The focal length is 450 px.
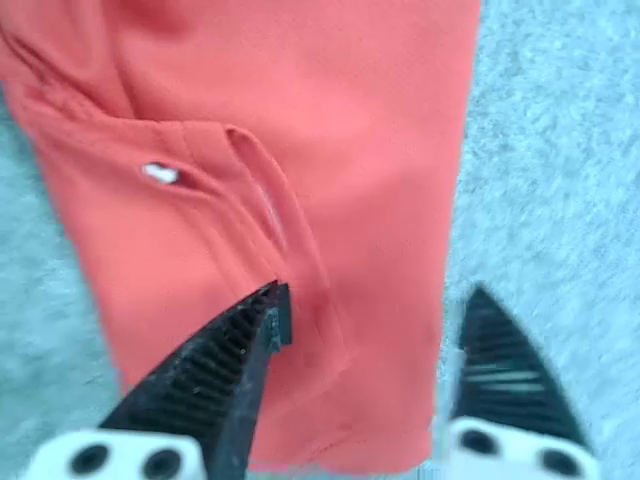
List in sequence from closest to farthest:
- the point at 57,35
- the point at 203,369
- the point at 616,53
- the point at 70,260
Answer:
the point at 203,369 → the point at 57,35 → the point at 70,260 → the point at 616,53

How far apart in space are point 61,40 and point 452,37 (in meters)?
0.12

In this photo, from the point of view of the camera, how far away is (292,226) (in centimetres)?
15.2

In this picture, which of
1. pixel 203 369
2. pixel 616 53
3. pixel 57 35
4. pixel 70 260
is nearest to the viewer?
pixel 203 369

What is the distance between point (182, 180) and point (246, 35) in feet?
0.16

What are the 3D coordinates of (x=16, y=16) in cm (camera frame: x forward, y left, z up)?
(12.2, 8.0, 5.9)

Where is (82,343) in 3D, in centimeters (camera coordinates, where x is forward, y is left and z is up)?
(16.5, 8.4, -4.0)

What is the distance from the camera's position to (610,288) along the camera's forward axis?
0.23 metres

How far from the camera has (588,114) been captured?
7.12 inches

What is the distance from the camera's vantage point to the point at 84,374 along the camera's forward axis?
0.17m

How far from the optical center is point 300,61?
0.478ft

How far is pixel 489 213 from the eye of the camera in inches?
7.46

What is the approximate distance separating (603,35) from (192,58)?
0.15 metres

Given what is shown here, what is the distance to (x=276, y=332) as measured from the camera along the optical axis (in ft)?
0.41

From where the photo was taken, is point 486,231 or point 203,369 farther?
point 486,231

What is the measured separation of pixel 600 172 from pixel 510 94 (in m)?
0.06

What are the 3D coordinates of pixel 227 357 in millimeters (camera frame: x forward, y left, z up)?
(100, 19, -27)

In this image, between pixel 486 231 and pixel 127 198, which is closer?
pixel 127 198

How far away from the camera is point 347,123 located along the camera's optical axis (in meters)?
0.15

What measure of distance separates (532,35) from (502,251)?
0.09 metres

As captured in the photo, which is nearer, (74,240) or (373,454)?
(74,240)

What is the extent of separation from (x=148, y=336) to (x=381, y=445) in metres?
0.10

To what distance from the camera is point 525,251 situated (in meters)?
0.20
